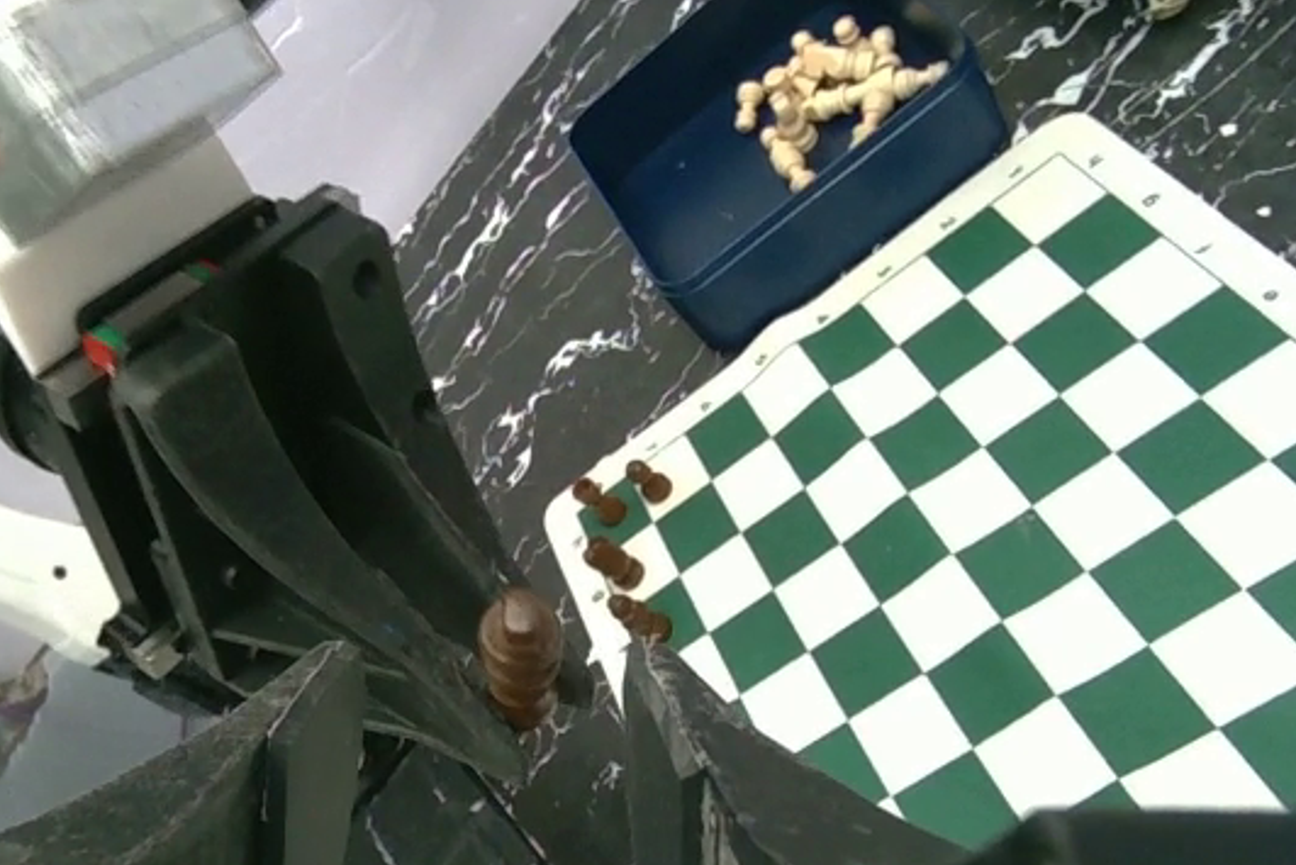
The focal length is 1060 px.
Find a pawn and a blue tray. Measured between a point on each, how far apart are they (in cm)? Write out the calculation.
Pawn: pixel (515, 629), depth ≈ 20.9 cm
Blue tray: pixel (744, 244), depth ≈ 51.5 cm
Offset across the image ≈ 19.2 cm
Depth offset = 51.5 − 20.9 = 30.6 cm
Total distance = √(offset across the image² + depth offset²) = √(19.2² + 30.6²) = 36.1 cm
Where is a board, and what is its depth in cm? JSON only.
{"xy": [1097, 544], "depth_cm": 41.0}
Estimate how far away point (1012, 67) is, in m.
0.532
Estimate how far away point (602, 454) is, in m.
0.590
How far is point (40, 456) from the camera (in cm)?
24.3
